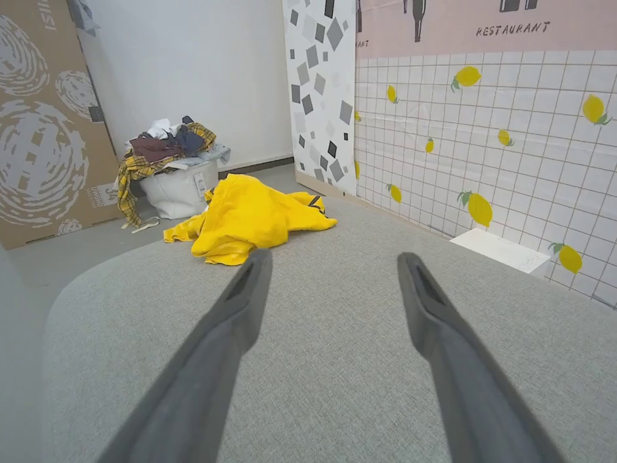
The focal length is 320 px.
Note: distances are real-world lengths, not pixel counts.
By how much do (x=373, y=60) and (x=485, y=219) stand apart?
0.65m

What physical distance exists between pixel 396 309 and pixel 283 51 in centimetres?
195.8

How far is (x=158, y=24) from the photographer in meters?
1.54

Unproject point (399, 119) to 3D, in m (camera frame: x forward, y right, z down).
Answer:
(1.057, 0.309, -0.378)

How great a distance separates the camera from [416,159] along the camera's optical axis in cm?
104.8

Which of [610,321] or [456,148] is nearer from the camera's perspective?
[610,321]

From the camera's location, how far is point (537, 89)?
2.266 feet

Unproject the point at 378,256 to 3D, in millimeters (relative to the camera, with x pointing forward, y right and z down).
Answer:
(422, 94, 34)

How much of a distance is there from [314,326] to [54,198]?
1.56 metres

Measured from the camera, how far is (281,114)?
2.05 meters

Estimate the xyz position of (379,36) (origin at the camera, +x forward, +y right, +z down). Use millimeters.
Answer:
(1022, 235, -641)

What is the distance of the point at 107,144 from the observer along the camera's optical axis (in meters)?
1.41

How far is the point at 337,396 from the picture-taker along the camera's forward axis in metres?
0.25

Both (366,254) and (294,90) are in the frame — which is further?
(294,90)

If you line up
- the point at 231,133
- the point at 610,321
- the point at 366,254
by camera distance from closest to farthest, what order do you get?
the point at 610,321, the point at 366,254, the point at 231,133

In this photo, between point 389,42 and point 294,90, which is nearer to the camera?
point 389,42

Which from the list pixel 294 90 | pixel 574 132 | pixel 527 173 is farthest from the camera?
pixel 294 90

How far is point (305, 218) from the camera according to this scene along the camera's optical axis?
492mm

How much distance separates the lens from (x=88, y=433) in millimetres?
263

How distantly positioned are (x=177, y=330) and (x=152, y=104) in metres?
1.68

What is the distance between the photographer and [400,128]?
1067 mm

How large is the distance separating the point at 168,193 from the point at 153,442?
5.046ft

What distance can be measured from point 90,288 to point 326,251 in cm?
33.5
